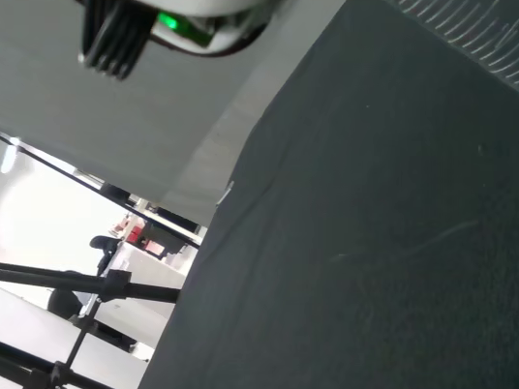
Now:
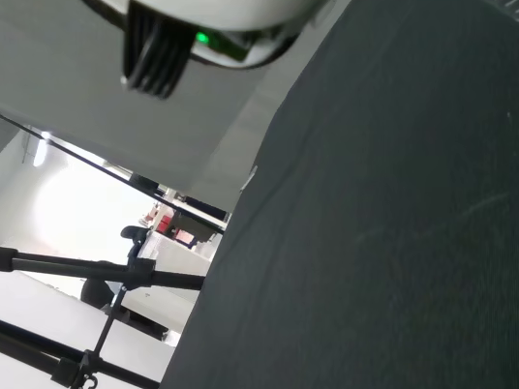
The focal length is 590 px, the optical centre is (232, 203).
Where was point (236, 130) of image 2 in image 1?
[211, 142]
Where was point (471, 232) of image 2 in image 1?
[443, 255]
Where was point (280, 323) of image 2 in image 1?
[260, 337]
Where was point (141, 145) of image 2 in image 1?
[115, 155]
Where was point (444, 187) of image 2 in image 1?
[419, 212]
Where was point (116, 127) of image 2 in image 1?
[90, 136]
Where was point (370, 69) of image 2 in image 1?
[347, 93]
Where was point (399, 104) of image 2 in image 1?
[375, 130]
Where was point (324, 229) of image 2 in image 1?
[303, 247]
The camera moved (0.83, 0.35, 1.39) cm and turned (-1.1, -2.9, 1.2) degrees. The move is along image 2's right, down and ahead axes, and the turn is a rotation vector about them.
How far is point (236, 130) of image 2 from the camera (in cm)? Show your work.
Same point in image 1: (211, 142)
Lens distortion: small
Corrected for the turn = (211, 142) rotated by (1.1, 2.9, -1.2) degrees = (239, 131)
Disparity in x = 239 - 236 = 3 px, too small to triangulate
Estimated depth ≈ 201.6 cm
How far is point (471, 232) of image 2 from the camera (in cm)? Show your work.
Same point in image 1: (443, 255)
Lens distortion: small
Corrected for the turn = (443, 255) rotated by (1.1, 2.9, -1.2) degrees = (478, 240)
Disparity in y = 240 - 232 = 8 px, too small to triangulate
Estimated depth ≈ 19.8 cm
